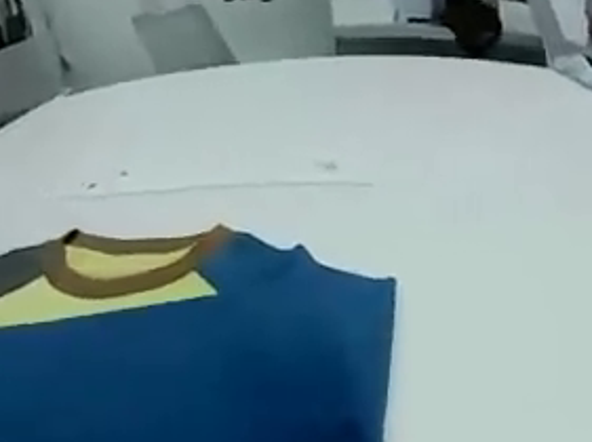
Question: If you measured from the camera, would point <36, 135> or point <260, 392> be closer?
Answer: point <260, 392>

Question: If you measured from the camera, would point <108, 114> or point <47, 417> be closer?
Answer: point <47, 417>

Question: If you measured from the camera, would point <342, 245> or point <230, 373> be closer?
Answer: point <230, 373>

Question: Looking at this photo, what's the depth of point <232, 167>? Answer in millimetres. Leave out the unit.
Answer: 409

Question: How far are point <342, 245> and point <108, 114> from each other? Answer in millimetres. Leave out the unit.
Answer: 561

Question: Distance of point <260, 392> relative to point <36, 135>? Answer in millimetres. Leave out the unit.
Answer: 691

